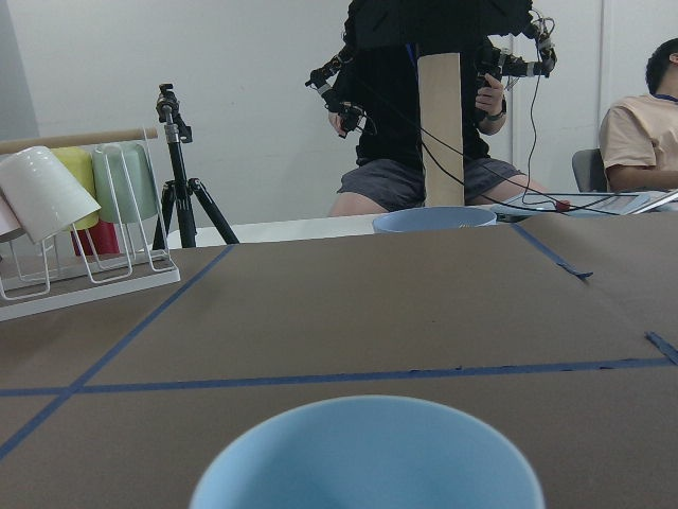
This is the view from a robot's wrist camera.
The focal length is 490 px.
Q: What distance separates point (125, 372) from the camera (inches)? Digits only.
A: 14.4
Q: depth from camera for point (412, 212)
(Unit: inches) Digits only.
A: 34.7
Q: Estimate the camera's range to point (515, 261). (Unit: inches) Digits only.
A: 20.7
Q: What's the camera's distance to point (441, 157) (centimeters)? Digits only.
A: 123.9
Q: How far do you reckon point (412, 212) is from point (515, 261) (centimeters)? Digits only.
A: 37.0
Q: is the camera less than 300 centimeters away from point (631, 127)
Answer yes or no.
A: Yes.
